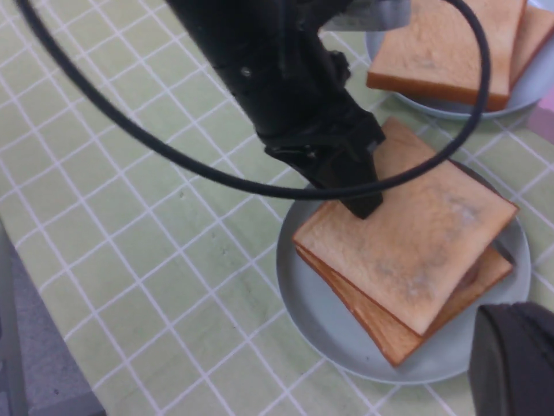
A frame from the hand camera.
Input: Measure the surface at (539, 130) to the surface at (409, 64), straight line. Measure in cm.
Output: 12.1 centimeters.
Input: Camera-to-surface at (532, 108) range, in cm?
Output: 44.7 centimeters.
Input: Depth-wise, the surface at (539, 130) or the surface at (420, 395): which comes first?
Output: The surface at (420, 395).
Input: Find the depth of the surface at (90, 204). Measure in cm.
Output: 46.3 centimeters.
